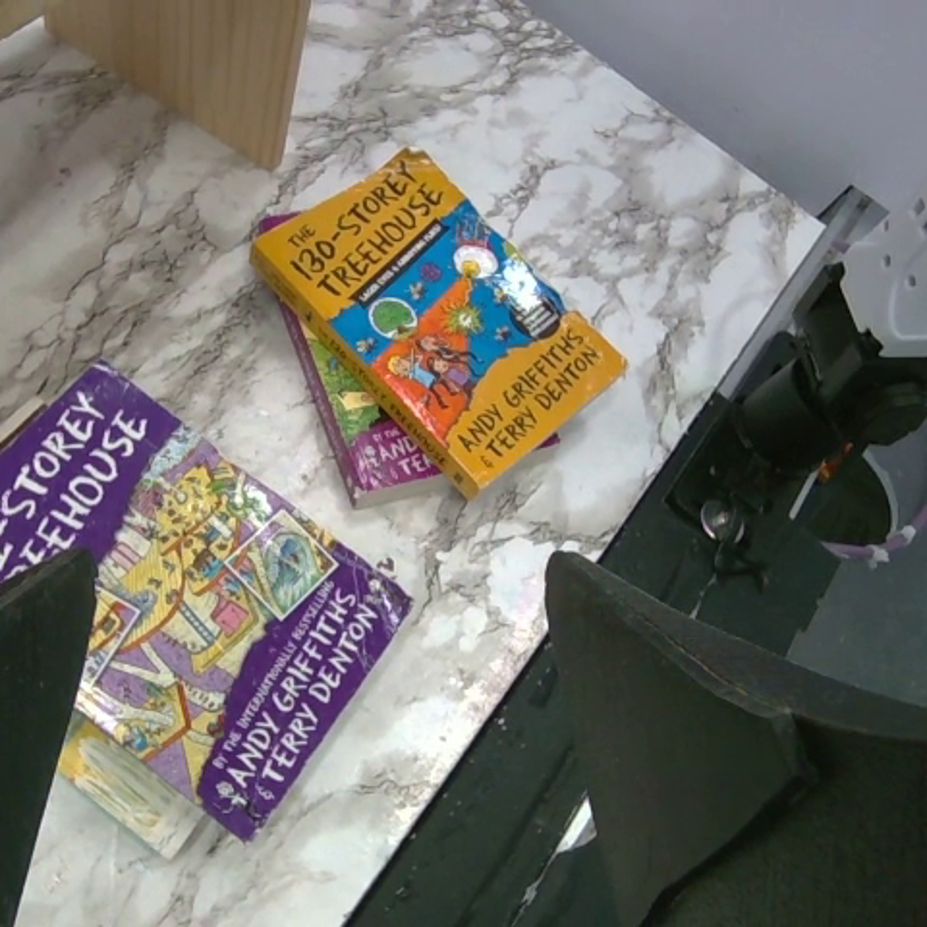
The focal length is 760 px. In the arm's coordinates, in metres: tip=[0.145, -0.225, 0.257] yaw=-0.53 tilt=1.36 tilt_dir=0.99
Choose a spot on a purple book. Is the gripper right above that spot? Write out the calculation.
Purple book: at (242, 626)
Going straight down, the gripper lands at: (238, 730)
Gap right in the picture ~ -0.002 m
Gap up in the picture ~ 0.045 m
Picture right, in the arm's axes = (cos(yaw), sin(yaw)) = (cos(-0.53), sin(-0.53)) = (0.863, -0.506)
Picture up, in the arm's axes = (-sin(yaw), cos(yaw)) = (0.506, 0.863)
Move = gap right * picture right + gap up * picture up = -0.002 * (0.863, -0.506) + 0.045 * (0.506, 0.863) = (0.021, 0.040) m
New position = tip + move = (0.145, -0.225) + (0.021, 0.040) = (0.166, -0.185) m
Distance to move = sqrt(0.021**2 + 0.040**2) = 0.045 m
Lined up (within 0.02 m)? 0.045 >= 0.02, so no
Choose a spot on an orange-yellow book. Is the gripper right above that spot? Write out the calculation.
Orange-yellow book: at (470, 348)
Going straight down, the gripper lands at: (238, 730)
Gap right in the picture ~ 0.119 m
Gap up in the picture ~ 0.216 m
Picture right, in the arm's axes = (cos(yaw), sin(yaw)) = (cos(-0.53), sin(-0.53)) = (0.863, -0.506)
Picture up, in the arm's axes = (-sin(yaw), cos(yaw)) = (0.506, 0.863)
Move = gap right * picture right + gap up * picture up = 0.119 * (0.863, -0.506) + 0.216 * (0.506, 0.863) = (0.212, 0.126) m
New position = tip + move = (0.145, -0.225) + (0.212, 0.126) = (0.357, -0.099) m
Distance to move = sqrt(0.212**2 + 0.126**2) = 0.247 m
Lined up (within 0.02 m)? 0.247 >= 0.02, so no
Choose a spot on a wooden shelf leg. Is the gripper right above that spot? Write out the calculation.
Wooden shelf leg: at (217, 58)
Going straight down, the gripper lands at: (238, 730)
Gap right in the picture ~ -0.044 m
Gap up in the picture ~ 0.407 m
Picture right, in the arm's axes = (cos(yaw), sin(yaw)) = (cos(-0.53), sin(-0.53)) = (0.863, -0.506)
Picture up, in the arm's axes = (-sin(yaw), cos(yaw)) = (0.506, 0.863)
Move = gap right * picture right + gap up * picture up = -0.044 * (0.863, -0.506) + 0.407 * (0.506, 0.863) = (0.168, 0.374) m
New position = tip + move = (0.145, -0.225) + (0.168, 0.374) = (0.313, 0.149) m
Distance to move = sqrt(0.168**2 + 0.374**2) = 0.410 m
Lined up (within 0.02 m)? 0.410 >= 0.02, so no
